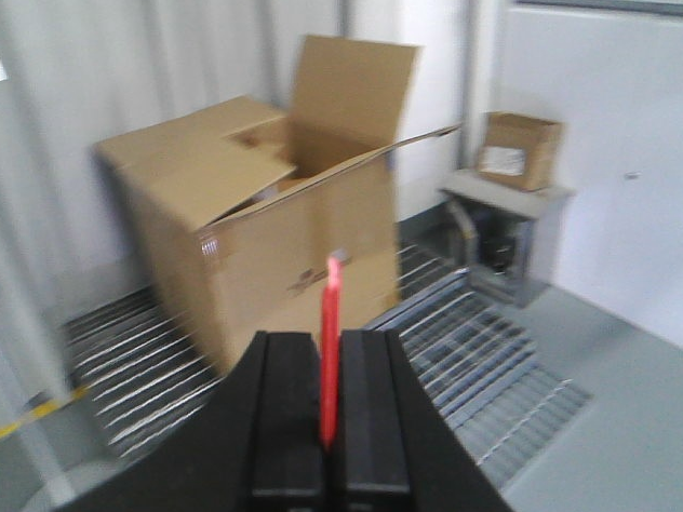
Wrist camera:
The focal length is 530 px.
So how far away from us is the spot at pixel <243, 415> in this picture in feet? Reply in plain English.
From where the picture was taken, the spot at pixel <243, 415> is about 0.3 ft away.
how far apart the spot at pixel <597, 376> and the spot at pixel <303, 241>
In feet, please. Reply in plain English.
The real-world distance between the spot at pixel <597, 376> and the spot at pixel <303, 241> is approximately 3.0 ft.
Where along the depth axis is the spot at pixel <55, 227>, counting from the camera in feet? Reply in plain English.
The photo places the spot at pixel <55, 227> at a depth of 4.8 ft.
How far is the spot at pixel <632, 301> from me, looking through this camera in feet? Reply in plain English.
The z-distance from the camera to the spot at pixel <632, 301> is 5.3 ft.
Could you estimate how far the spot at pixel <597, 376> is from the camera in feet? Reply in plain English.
The spot at pixel <597, 376> appears at a camera distance of 4.9 ft.
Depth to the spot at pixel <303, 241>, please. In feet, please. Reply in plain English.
Measured from the camera, the spot at pixel <303, 241> is 3.7 ft away.
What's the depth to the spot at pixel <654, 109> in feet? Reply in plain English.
The distance between the lens and the spot at pixel <654, 109> is 4.4 ft.
